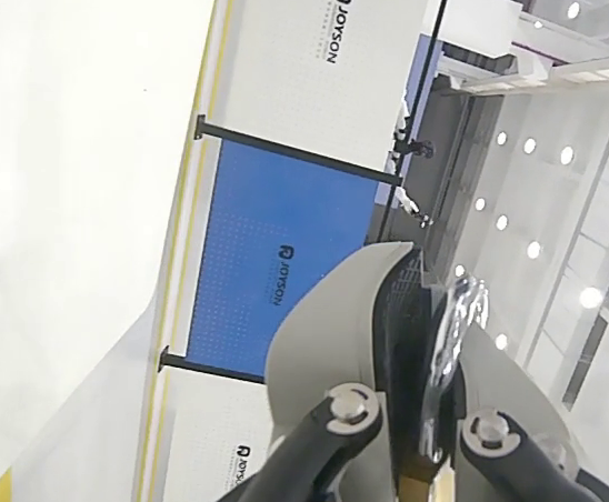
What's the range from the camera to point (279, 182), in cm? 336.3cm
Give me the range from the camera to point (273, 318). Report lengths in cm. 356.5cm
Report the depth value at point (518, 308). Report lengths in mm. 10122mm
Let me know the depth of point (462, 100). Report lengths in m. 11.338m
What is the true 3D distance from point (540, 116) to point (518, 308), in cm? 396.9cm
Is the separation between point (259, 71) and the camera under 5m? yep
